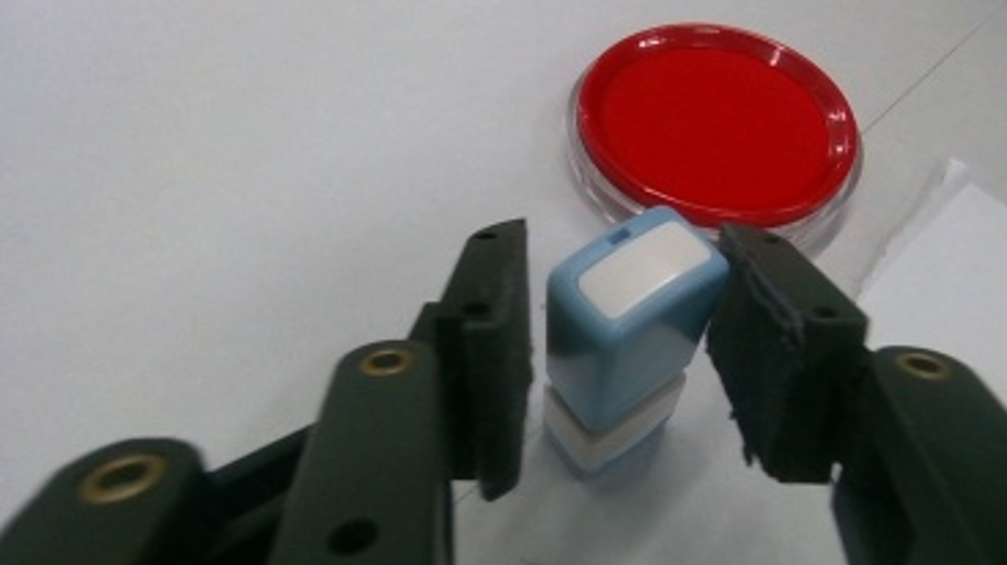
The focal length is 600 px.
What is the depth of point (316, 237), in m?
0.15
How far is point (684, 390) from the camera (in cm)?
13.4
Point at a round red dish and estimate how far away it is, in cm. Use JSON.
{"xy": [717, 122], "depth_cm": 16.0}
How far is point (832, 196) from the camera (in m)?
0.15
